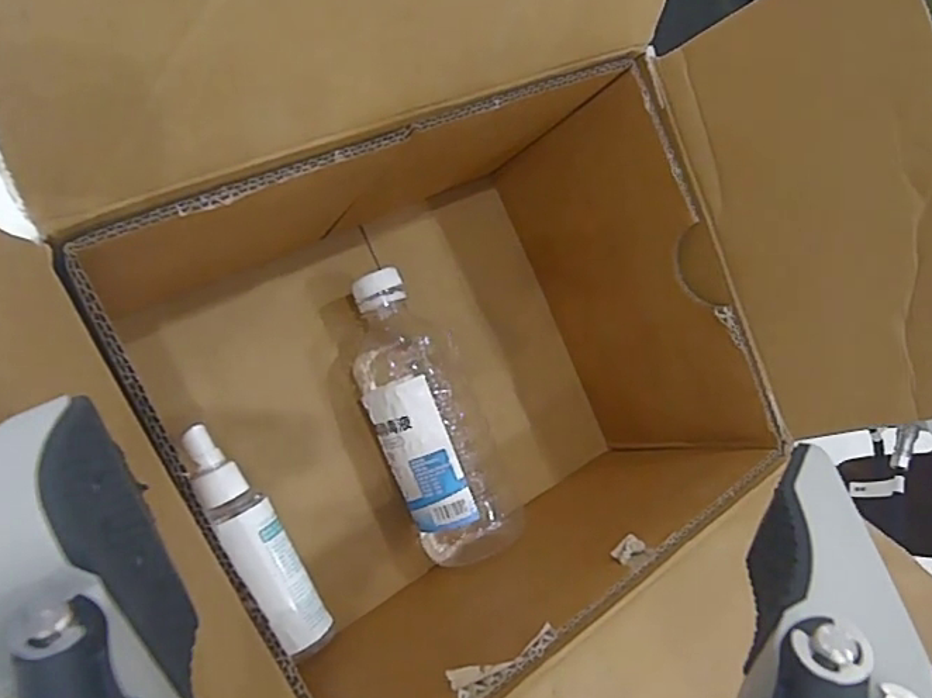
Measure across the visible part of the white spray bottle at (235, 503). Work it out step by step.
Real span: about 13.7 cm
Edges: (194, 425), (311, 648)
Apparent span = sqrt((311 - 194)^2 + (648 - 425)^2) = 252 px
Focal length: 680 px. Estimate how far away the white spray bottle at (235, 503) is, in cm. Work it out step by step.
Distance from the camera = focal length * real span / apparent span = 680 * 13.7 / 252 = 37.0 cm
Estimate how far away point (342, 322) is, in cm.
42.8
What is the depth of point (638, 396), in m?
0.466
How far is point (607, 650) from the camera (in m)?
0.302
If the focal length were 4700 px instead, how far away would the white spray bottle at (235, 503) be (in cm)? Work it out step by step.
Distance from the camera = focal length * real span / apparent span = 4700 * 13.7 / 252 = 255.5 cm
